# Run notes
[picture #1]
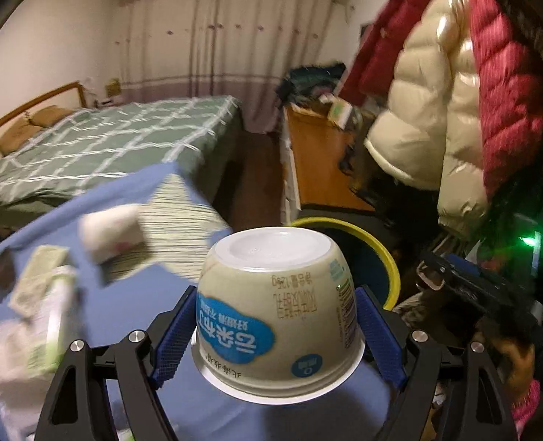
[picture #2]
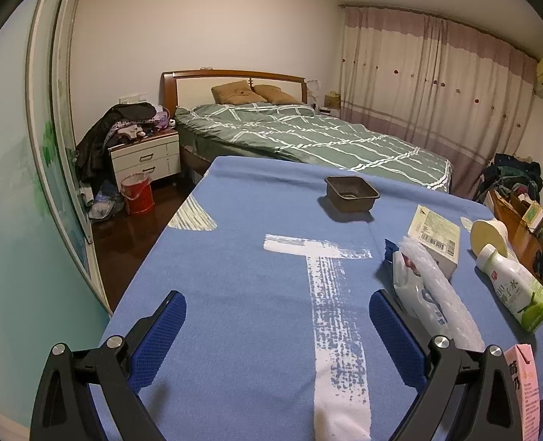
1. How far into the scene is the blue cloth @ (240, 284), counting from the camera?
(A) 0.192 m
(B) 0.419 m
A
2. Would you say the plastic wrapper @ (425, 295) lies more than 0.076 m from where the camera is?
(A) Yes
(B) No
A
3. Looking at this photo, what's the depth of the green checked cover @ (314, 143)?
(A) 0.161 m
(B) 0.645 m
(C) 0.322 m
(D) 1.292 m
D
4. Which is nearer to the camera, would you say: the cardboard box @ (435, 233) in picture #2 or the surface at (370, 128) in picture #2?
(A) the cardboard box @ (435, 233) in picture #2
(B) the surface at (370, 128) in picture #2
A
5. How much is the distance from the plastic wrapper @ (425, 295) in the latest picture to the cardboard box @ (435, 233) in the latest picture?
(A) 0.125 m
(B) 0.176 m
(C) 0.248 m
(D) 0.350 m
A
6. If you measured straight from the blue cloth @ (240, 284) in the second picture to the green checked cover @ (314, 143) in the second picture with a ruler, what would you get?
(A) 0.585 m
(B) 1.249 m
B
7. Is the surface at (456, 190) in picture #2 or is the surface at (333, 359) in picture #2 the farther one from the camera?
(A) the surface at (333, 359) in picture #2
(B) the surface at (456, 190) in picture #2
B
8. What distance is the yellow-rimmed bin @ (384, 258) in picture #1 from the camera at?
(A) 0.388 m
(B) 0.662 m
A
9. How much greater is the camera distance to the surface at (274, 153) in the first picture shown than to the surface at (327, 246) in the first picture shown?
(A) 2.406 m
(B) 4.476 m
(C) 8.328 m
A
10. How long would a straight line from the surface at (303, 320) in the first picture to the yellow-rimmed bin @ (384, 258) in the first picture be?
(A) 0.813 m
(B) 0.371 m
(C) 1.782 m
B
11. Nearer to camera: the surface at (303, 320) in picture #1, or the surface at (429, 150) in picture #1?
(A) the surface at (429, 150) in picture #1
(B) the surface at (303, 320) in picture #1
B
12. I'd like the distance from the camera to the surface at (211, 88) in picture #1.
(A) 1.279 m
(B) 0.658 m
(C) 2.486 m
C
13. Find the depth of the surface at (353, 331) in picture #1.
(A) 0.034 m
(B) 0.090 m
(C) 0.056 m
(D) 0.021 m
B
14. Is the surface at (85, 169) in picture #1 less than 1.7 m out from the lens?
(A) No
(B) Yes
B
